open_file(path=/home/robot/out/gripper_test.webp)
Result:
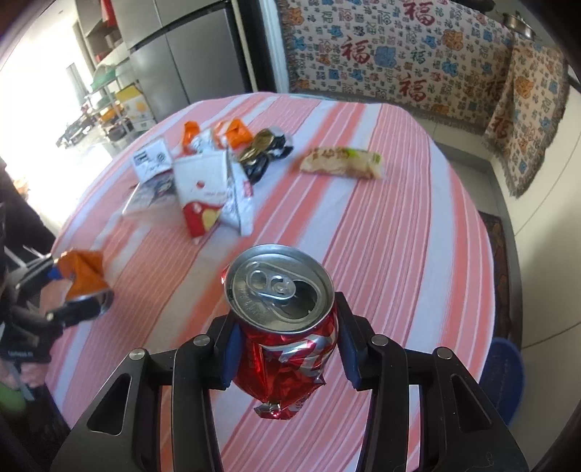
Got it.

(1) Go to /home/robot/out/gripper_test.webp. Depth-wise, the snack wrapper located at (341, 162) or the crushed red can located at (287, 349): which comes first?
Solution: The crushed red can.
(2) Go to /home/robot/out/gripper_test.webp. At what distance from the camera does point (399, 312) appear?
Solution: About 140 millimetres.
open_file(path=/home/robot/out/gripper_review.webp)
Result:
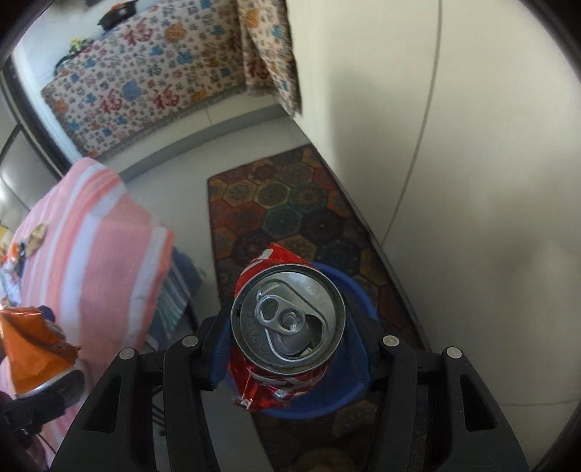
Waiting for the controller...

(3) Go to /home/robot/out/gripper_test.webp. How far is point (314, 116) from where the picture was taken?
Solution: About 298 millimetres.
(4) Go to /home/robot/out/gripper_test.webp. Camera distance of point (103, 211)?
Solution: About 257 millimetres.
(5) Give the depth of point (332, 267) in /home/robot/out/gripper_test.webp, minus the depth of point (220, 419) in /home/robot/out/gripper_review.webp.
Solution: -297 millimetres.
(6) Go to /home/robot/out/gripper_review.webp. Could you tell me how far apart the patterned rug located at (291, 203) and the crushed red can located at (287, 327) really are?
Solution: About 678 millimetres.
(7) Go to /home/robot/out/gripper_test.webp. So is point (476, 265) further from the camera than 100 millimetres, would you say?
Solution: Yes.
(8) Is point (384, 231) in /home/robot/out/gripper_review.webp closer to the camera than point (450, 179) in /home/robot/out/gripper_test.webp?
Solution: No.
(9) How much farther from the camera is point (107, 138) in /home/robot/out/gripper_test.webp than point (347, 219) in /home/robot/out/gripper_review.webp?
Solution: 794 millimetres.
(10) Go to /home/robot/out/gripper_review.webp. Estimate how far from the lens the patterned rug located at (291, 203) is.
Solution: About 758 millimetres.
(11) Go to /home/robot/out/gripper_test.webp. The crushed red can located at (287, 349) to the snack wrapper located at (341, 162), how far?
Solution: About 186 millimetres.
